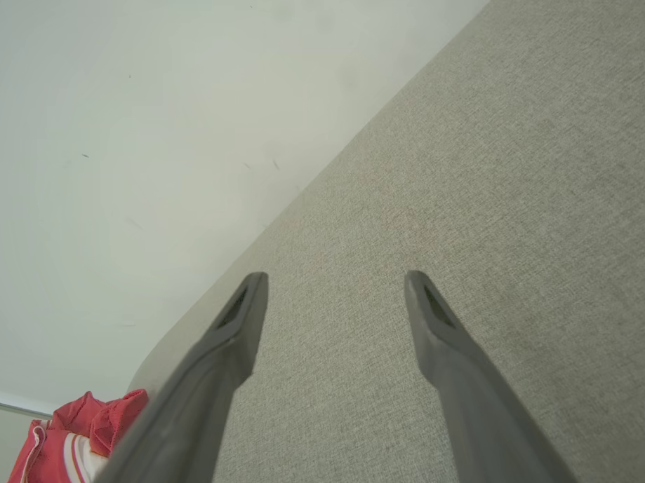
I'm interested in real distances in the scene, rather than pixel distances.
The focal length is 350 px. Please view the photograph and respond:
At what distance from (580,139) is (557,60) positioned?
7.2 cm

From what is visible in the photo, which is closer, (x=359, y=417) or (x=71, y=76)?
(x=359, y=417)

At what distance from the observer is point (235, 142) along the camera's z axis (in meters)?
0.567

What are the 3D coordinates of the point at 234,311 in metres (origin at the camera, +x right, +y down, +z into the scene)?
(-0.023, 0.018, 0.092)

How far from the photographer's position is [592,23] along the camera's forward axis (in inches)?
7.48

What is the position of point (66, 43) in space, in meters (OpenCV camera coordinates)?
(-0.339, -0.263, 0.468)

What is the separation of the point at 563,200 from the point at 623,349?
0.226 feet

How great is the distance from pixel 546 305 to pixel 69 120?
2.127 ft

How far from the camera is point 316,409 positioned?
8.13 inches

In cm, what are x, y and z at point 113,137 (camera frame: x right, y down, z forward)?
(-32.3, -16.1, 55.3)

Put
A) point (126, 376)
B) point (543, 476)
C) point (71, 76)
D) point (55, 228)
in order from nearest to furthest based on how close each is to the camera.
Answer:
point (543, 476)
point (71, 76)
point (55, 228)
point (126, 376)

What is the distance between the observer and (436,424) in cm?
15.0

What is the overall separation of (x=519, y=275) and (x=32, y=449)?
1.937ft

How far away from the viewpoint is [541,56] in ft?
0.683

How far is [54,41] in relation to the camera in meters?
0.466

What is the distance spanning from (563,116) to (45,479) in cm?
62.7

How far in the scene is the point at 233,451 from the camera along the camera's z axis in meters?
0.249

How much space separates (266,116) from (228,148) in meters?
0.083

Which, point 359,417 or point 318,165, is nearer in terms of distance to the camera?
point 359,417

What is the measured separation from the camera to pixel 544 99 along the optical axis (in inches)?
7.38

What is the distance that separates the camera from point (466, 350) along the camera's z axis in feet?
0.240

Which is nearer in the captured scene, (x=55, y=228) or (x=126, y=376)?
(x=55, y=228)

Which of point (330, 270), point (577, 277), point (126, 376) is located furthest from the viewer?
point (126, 376)
